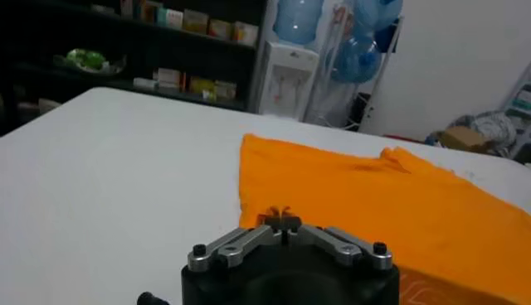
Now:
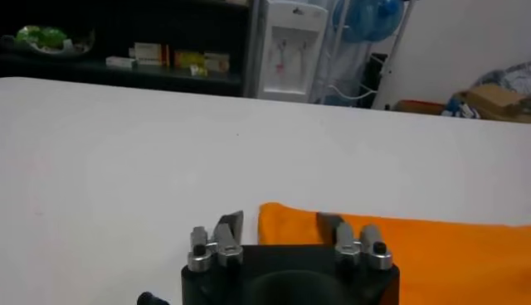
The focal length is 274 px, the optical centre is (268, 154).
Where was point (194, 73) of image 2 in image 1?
[205, 96]
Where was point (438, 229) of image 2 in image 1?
[336, 182]
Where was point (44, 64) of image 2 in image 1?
[84, 80]
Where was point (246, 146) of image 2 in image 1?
[240, 137]
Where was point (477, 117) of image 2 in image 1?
hidden
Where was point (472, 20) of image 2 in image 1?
[444, 72]
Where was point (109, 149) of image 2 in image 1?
[166, 130]
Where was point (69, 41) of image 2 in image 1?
[107, 63]
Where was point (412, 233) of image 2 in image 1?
[321, 181]
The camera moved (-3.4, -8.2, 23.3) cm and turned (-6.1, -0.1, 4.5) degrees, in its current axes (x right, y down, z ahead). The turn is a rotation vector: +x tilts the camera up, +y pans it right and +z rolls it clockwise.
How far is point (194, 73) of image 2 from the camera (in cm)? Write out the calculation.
Same point in image 1: (205, 96)
Lens distortion: small
Corrected for the turn = (205, 96) rotated by (6.1, 0.1, -4.5) degrees = (198, 70)
Shift in x = 198 − 194 = 4 px, too small to triangulate
Depth ≈ 146.3 cm
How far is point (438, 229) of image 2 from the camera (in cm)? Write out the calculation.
Same point in image 1: (336, 182)
Lens distortion: small
Corrected for the turn = (336, 182) rotated by (6.1, 0.1, -4.5) degrees = (337, 147)
Shift in x = 337 − 438 = -101 px
Pixels from centre = 337 − 268 = 69 px
Depth = (focal length × move right − pixels from centre × move ahead) / shift = (274 × (-3.4) − 69 × 23.3) / (-101) = (-931.6 − 1607.7) / (-101) = -2539.3 / (-101) = 25.1 cm
